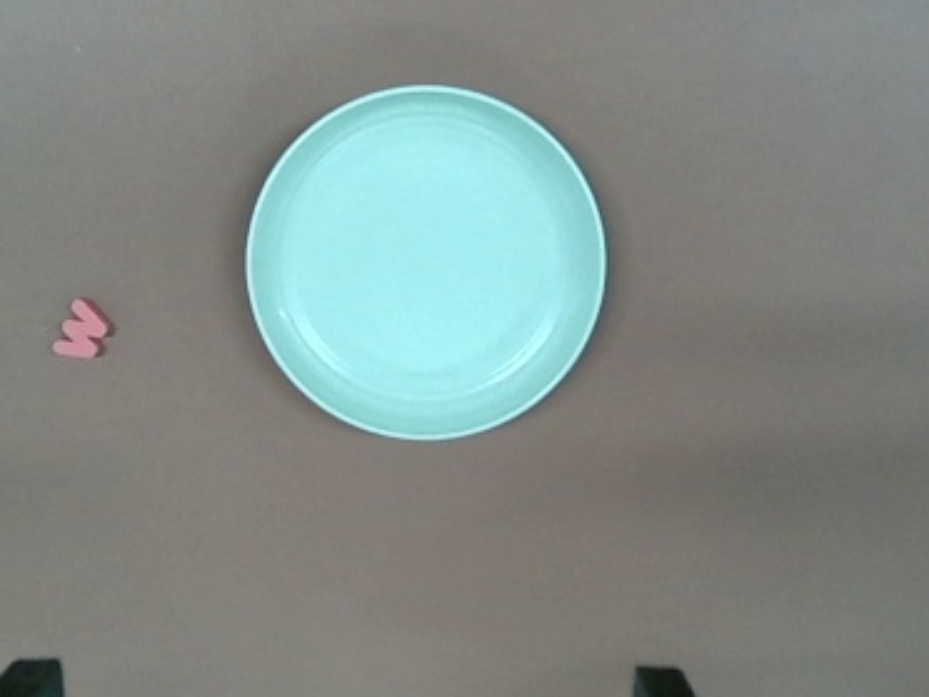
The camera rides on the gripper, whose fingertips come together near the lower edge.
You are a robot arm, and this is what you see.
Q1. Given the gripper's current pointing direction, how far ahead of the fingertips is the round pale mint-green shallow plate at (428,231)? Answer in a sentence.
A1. The approach-axis offset between the TCP and the round pale mint-green shallow plate at (428,231) is 39.9 cm.

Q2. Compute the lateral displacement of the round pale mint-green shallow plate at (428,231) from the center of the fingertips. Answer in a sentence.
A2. In the left-right direction, the round pale mint-green shallow plate at (428,231) is displaced from the claw by 1.9 cm right.

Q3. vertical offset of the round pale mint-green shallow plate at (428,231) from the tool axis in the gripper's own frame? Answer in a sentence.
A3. Relative to where the jaws point in the wrist view, the round pale mint-green shallow plate at (428,231) is 7.4 cm up.

